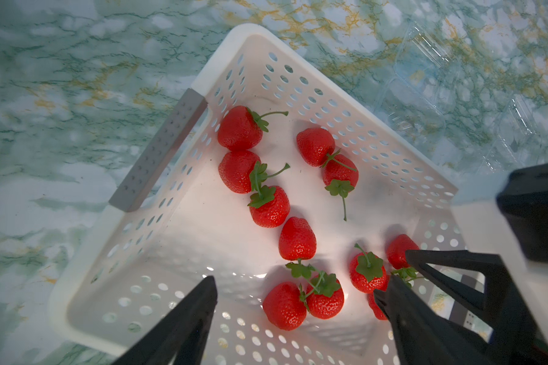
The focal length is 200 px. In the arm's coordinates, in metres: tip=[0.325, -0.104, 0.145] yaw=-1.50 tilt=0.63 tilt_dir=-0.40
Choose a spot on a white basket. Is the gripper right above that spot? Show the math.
White basket: at (148, 251)
Going straight down, the gripper lands at: (258, 231)
Error right in the image ≈ -0.103 m
Error up in the image ≈ -0.011 m
Image right, in the arm's axes = (cos(yaw), sin(yaw)) = (cos(-1.50), sin(-1.50)) = (0.071, -0.997)
Image up, in the arm's axes = (-sin(yaw), cos(yaw)) = (0.997, 0.071)
Move = error right * image right + error up * image up = -0.103 * (0.071, -0.997) + (-0.011) * (0.997, 0.071) = (-0.018, 0.102) m
Target = tip + move = (0.325, -0.104) + (-0.018, 0.102) = (0.307, -0.002) m
Length of the move = sqrt((-0.018)^2 + 0.102^2) = 0.104 m
Lined up (within 0.02 m)? 0.104 >= 0.02, so no
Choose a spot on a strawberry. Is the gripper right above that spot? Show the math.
Strawberry: at (242, 128)
Going straight down, the gripper lands at: (258, 231)
Error right in the image ≈ -0.021 m
Error up in the image ≈ 0.097 m
Image right, in the arm's axes = (cos(yaw), sin(yaw)) = (cos(-1.50), sin(-1.50)) = (0.071, -0.997)
Image up, in the arm's axes = (-sin(yaw), cos(yaw)) = (0.997, 0.071)
Move = error right * image right + error up * image up = -0.021 * (0.071, -0.997) + 0.097 * (0.997, 0.071) = (0.095, 0.028) m
Target = tip + move = (0.325, -0.104) + (0.095, 0.028) = (0.420, -0.076) m
Length of the move = sqrt(0.095^2 + 0.028^2) = 0.099 m
Lined up (within 0.02 m)? 0.099 >= 0.02, so no
